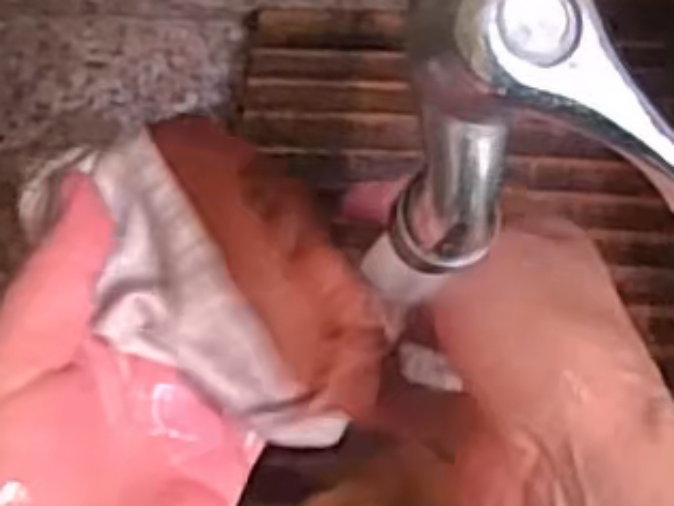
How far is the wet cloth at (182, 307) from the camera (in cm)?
32.7
